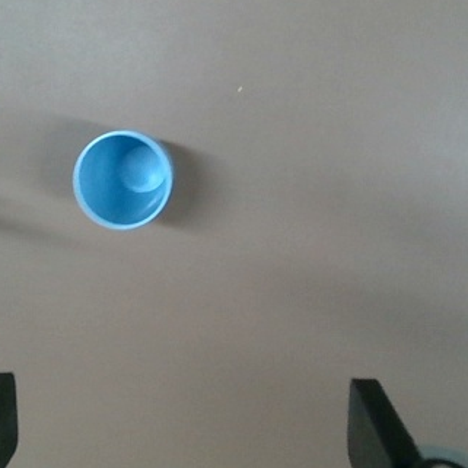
Question: you're the gripper. is the cup at [121, 178] less than 70 centimetres from your fingertips?
A: Yes
B: No
Answer: A: Yes

